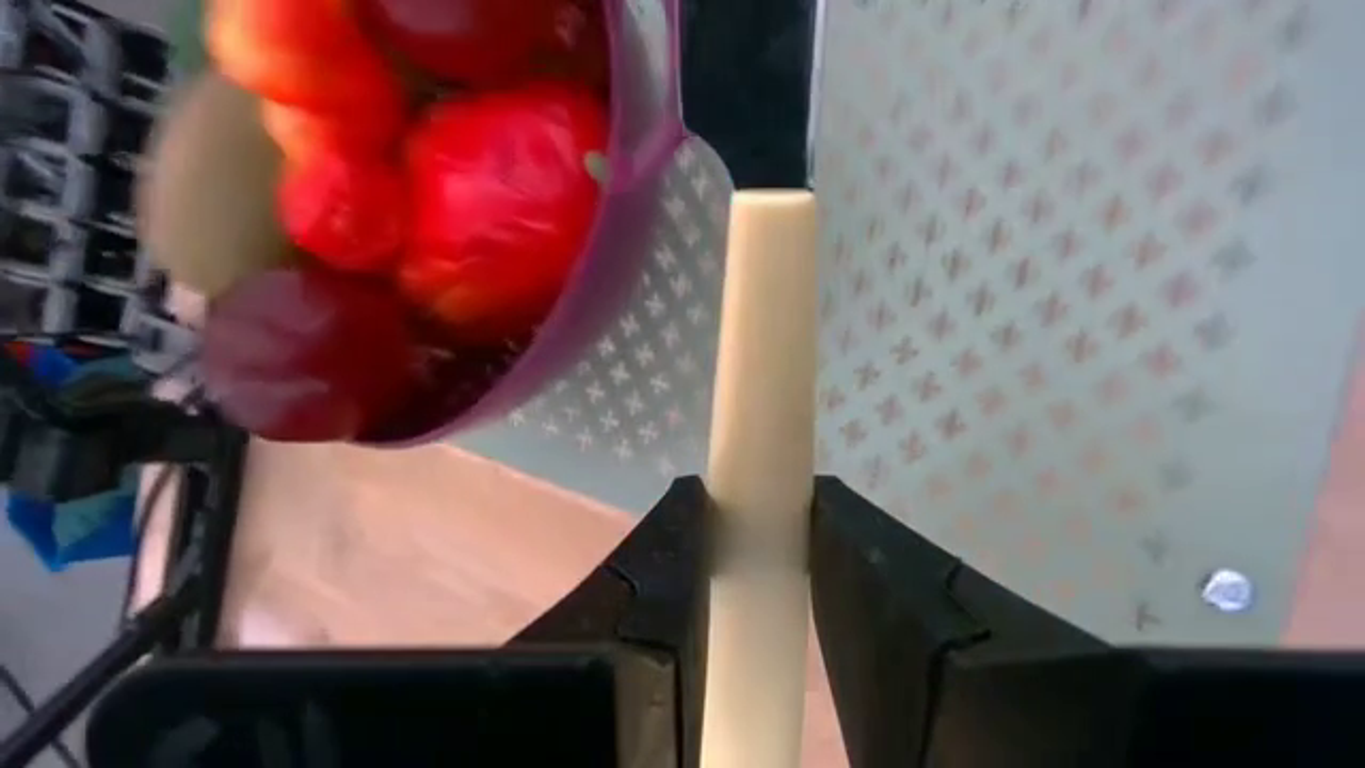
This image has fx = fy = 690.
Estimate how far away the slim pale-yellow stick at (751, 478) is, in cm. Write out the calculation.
Real span ≈ 1.6 cm
Edges: (704, 477), (813, 480)
Span in pixels = √((813 - 704)² + (480 - 477)²) = 109 px
Depth = focal length · real span / span in pixels = 690 · 1.6 / 109 = 10.1 cm
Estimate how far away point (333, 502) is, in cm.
55.2
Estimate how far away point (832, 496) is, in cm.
9.7
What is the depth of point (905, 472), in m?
0.18
